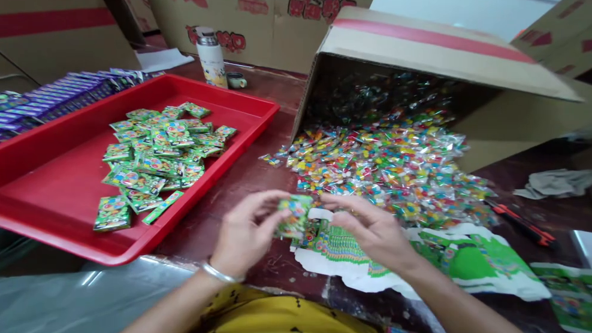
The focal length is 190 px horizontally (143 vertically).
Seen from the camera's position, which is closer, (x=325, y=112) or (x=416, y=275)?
(x=416, y=275)

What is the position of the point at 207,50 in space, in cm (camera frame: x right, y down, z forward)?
(-24.9, -43.0, 55.2)

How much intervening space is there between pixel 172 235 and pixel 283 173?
284mm

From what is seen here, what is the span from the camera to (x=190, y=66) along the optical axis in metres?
0.768

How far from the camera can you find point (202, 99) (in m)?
0.601

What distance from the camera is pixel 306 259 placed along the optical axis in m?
0.327

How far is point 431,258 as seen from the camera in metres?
0.345

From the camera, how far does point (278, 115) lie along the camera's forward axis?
24.02 inches

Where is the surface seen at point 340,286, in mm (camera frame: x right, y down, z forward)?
(78, 279, 313)

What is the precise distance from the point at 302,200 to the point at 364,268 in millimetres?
204

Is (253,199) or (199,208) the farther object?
(199,208)

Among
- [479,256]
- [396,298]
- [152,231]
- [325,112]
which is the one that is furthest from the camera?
[325,112]

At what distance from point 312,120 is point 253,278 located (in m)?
0.520

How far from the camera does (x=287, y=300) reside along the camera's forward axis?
0.263m

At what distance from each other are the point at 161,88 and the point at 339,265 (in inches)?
28.39

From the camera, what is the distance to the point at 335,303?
0.965ft

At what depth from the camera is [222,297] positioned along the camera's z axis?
31.4cm

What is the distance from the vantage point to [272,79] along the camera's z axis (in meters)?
0.796

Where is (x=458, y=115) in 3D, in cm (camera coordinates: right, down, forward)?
(39.2, -16.2, 47.8)

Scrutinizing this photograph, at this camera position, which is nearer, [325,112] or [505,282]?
[505,282]

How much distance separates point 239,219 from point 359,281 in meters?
0.261

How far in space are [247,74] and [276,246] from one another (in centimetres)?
84.0

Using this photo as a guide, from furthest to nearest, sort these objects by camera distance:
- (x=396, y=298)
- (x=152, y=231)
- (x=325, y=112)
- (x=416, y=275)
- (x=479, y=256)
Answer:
(x=325, y=112), (x=479, y=256), (x=396, y=298), (x=152, y=231), (x=416, y=275)
